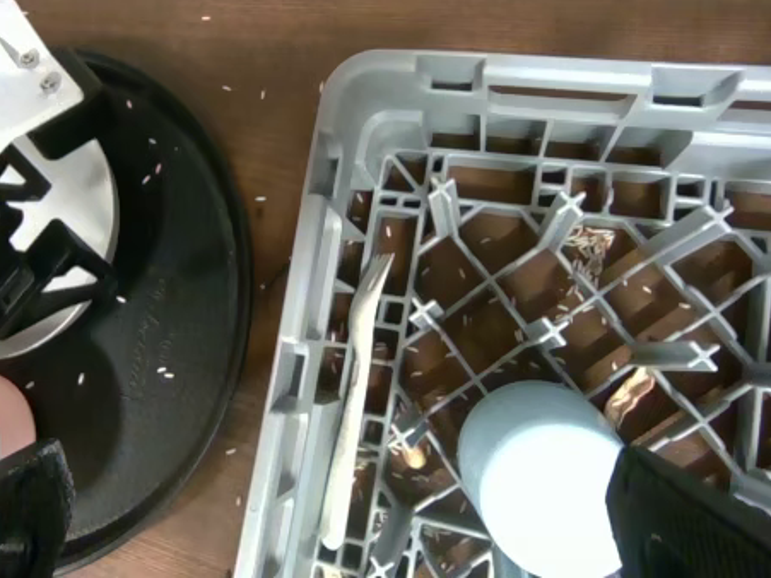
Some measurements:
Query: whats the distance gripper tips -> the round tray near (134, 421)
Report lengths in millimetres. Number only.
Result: 298
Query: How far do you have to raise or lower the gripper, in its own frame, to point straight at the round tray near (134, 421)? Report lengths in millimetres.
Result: down: 167
